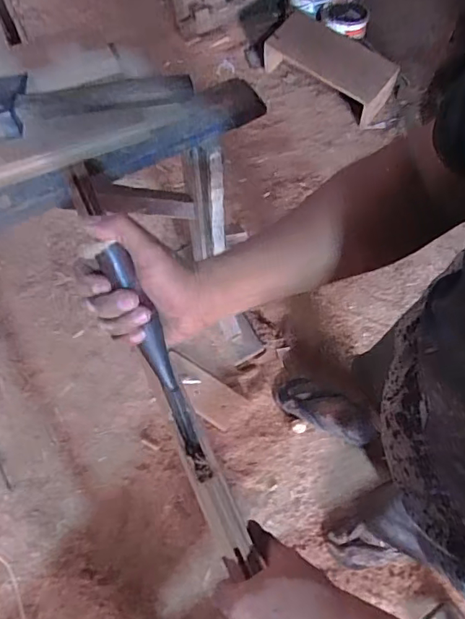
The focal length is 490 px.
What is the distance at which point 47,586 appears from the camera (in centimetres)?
124.5

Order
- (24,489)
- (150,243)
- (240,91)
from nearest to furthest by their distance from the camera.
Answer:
(150,243) < (240,91) < (24,489)

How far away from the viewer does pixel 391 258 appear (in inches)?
18.19

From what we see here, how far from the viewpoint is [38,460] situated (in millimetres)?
1357

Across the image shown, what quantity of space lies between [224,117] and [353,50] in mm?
1121

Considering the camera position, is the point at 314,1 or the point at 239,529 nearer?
the point at 239,529

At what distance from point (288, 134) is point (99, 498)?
1292mm

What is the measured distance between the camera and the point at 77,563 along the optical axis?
4.183ft

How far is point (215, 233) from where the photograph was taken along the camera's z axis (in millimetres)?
1026

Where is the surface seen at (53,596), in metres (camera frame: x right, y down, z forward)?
(-0.401, 0.651, 1.237)

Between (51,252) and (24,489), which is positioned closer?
(24,489)

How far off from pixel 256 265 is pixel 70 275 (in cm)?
121.4

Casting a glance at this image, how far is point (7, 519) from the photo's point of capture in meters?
1.288

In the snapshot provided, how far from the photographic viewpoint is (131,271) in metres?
0.440

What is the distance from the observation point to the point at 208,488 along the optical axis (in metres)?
0.492

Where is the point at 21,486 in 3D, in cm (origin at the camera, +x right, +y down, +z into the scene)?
(-51.3, 43.0, 131.4)

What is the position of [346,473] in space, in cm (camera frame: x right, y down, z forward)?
(30.4, 42.3, 129.4)

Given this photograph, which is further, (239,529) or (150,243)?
(239,529)

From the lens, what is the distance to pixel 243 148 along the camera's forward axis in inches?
65.56

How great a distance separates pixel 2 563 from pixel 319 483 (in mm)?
766

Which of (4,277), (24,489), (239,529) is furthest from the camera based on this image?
(4,277)

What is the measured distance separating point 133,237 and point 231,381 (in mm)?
1018

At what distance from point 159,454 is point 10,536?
377 mm
